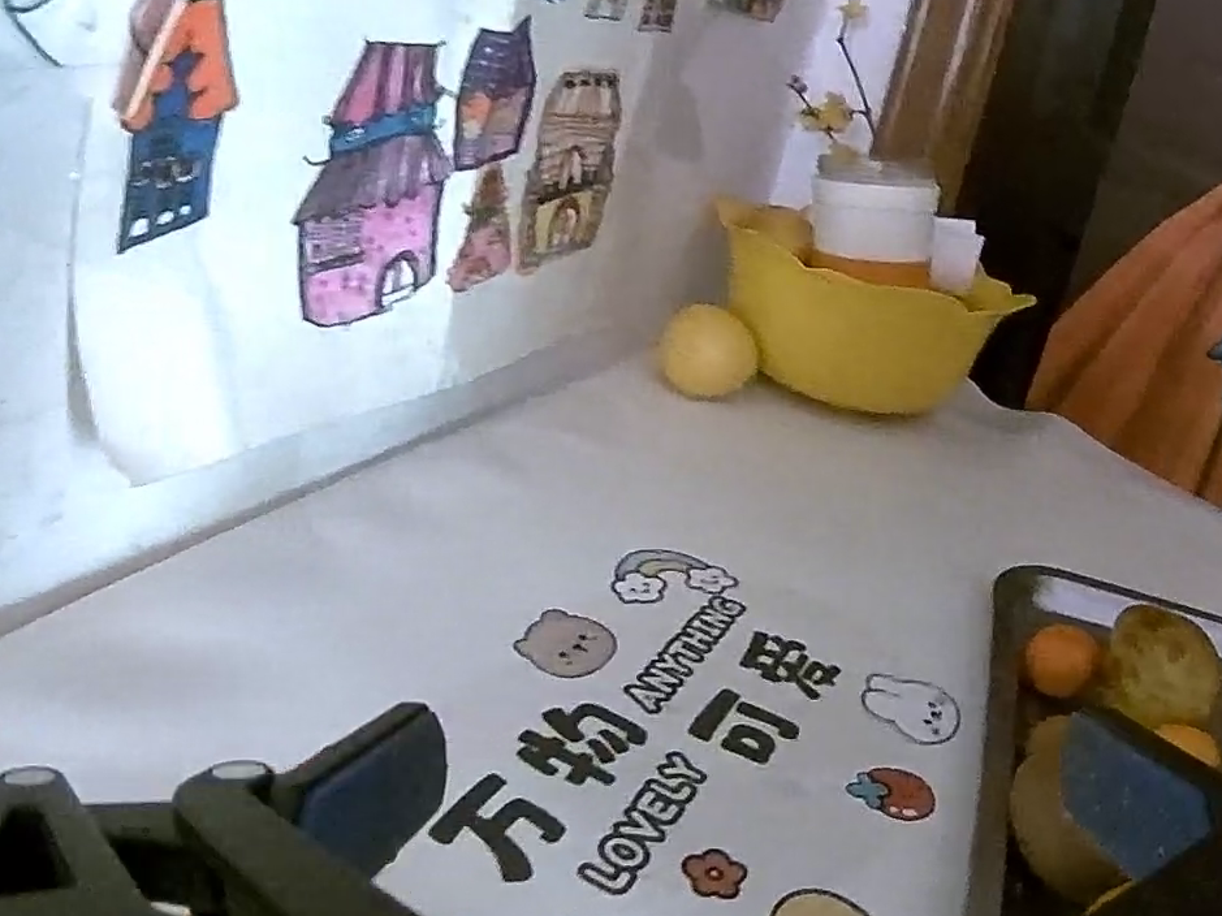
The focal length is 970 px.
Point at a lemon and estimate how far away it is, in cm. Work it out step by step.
Pixel: (704, 349)
Endpoints: (659, 351), (758, 351)
Size in pixels = 758 - 659 = 99 px
Real size ≈ 5.9 cm
Distance = focal length * real size / size in pixels = 970 * 5.9 / 99 = 57.8 cm
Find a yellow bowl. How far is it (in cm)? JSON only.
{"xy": [849, 344], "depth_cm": 58.3}
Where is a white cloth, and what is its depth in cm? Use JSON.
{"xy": [401, 578], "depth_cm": 34.6}
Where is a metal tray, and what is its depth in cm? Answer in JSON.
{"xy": [1030, 596], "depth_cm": 45.7}
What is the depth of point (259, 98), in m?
0.271
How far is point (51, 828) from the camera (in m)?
0.070
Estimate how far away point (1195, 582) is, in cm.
53.9
